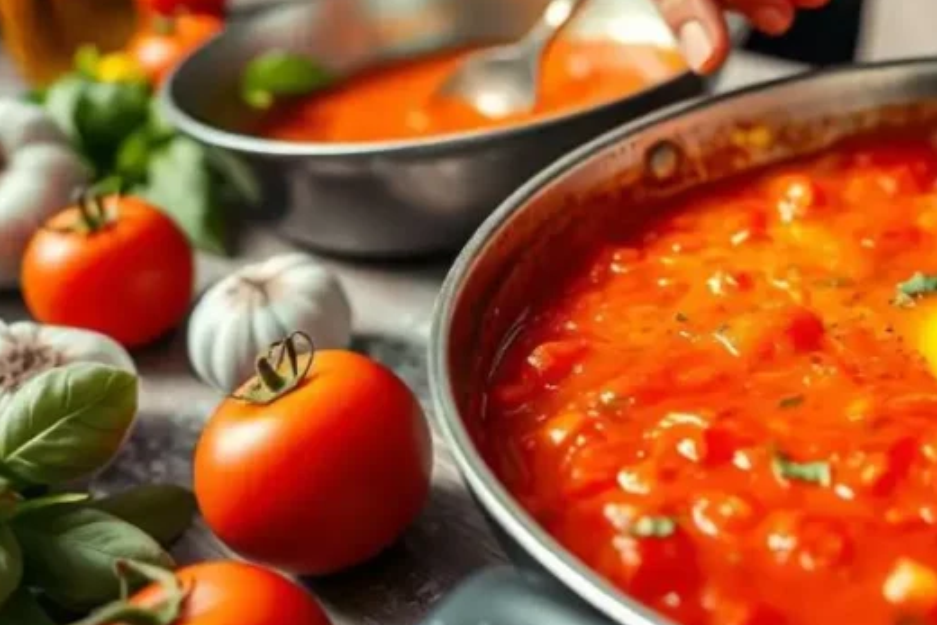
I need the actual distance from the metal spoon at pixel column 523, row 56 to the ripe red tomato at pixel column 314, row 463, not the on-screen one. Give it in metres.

approx. 0.286 metres

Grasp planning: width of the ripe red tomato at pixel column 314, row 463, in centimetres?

approx. 7.3 centimetres

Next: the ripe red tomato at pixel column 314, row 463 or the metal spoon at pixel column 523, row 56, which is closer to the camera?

the ripe red tomato

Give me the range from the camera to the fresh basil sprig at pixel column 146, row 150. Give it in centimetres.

approx. 78.8 centimetres

